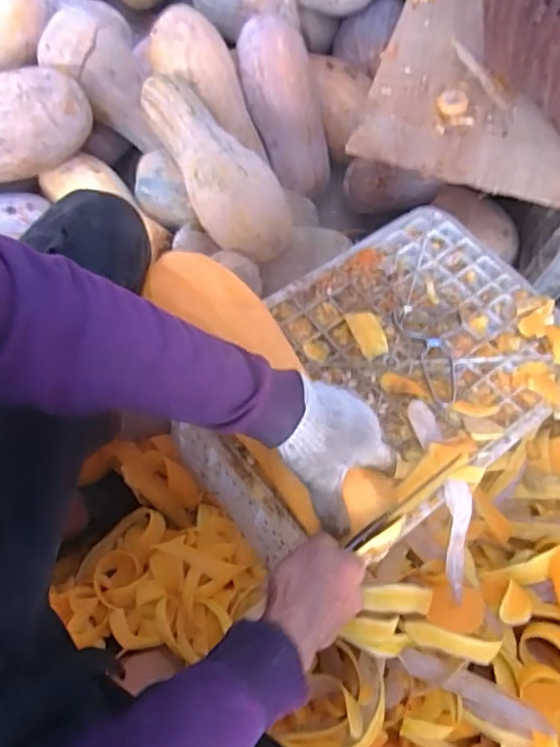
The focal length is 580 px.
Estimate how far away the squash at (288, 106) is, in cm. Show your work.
Edge pixels: (263, 13), (305, 197)
Actual size ≈ 37.9 cm
Apparent size = √((305 - 263)² + (197 - 13)²) = 189 px
Distance = focal length · actual size / apparent size = 580 · 37.9 / 189 = 116.3 cm
